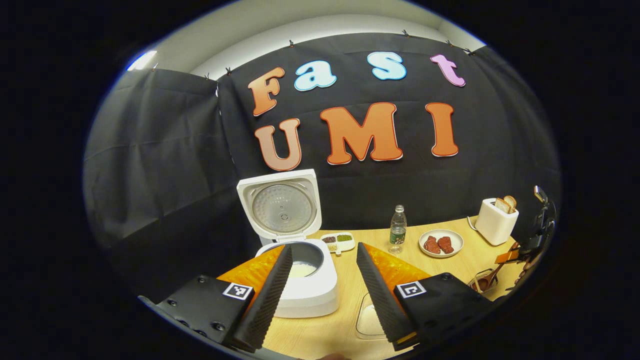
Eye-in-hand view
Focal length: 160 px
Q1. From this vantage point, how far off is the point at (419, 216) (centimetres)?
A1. 69.5 centimetres

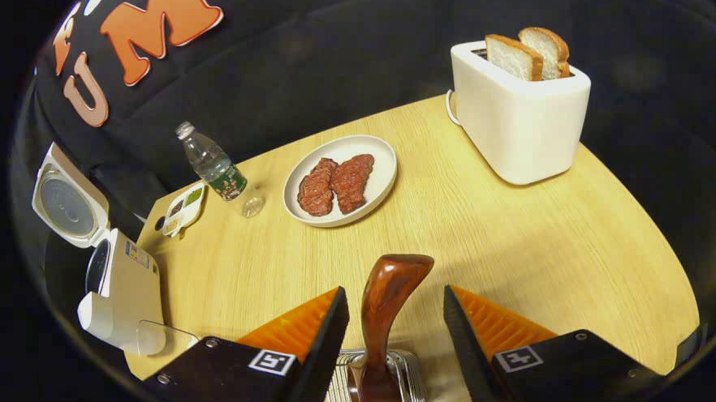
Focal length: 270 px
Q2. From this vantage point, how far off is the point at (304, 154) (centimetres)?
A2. 54.2 centimetres

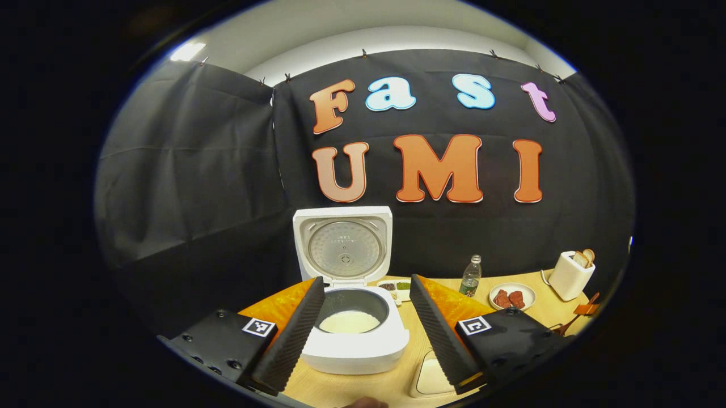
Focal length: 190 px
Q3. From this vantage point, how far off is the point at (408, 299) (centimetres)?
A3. 59.1 centimetres

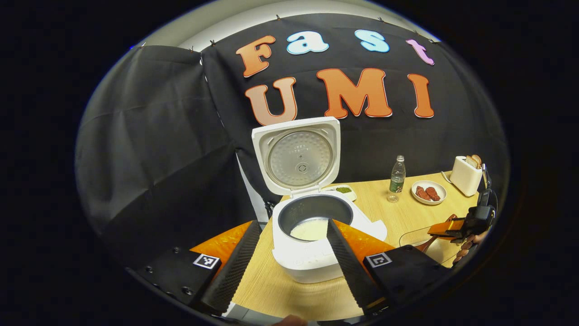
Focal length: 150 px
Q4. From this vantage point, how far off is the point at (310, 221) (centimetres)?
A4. 48.6 centimetres

